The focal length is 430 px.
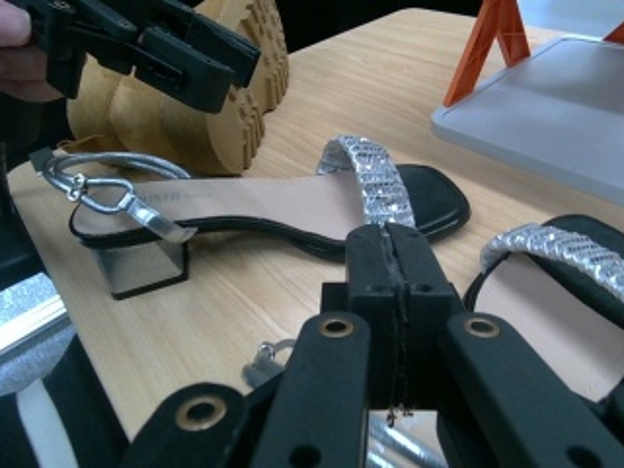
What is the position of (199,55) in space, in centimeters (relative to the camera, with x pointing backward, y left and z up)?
(-19.3, 4.9, 8.0)

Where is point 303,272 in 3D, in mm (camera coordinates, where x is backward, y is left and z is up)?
(-269, 5, -24)

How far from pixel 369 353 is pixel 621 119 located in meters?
0.37

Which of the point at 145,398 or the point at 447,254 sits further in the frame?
the point at 447,254

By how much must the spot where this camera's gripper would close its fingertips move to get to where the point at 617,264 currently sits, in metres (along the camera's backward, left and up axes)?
(-0.061, -0.114, -0.007)

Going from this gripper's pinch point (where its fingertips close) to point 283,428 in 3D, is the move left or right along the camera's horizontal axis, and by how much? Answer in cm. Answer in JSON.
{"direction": "left", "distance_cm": 2.1}

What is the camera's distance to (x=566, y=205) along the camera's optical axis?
27.3cm

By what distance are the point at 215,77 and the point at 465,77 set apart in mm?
262

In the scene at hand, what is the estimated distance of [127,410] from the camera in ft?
0.72

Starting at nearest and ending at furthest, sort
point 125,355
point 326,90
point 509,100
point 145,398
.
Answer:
point 145,398 < point 125,355 < point 509,100 < point 326,90

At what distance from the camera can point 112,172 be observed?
0.39 m

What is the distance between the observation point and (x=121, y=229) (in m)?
0.25

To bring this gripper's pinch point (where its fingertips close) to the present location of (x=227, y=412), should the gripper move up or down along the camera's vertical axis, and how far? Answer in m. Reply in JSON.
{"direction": "down", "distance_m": 0.017}

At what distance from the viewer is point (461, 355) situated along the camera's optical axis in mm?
62

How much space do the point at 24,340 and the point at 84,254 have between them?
1035 millimetres

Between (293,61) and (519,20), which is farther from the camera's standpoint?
(293,61)

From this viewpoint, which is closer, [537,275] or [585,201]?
[537,275]

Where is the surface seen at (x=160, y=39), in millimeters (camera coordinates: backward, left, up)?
(-188, 65, 84)

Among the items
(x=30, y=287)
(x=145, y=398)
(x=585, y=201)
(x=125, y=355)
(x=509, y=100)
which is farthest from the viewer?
(x=30, y=287)

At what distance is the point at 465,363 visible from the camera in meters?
0.06

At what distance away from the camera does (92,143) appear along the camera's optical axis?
0.36 metres

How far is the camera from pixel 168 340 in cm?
24.7

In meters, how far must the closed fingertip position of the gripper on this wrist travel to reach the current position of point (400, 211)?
0.14

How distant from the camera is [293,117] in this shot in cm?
43.1

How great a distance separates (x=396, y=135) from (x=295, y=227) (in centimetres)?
15.9

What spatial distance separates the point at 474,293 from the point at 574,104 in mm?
246

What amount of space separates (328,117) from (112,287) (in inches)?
9.88
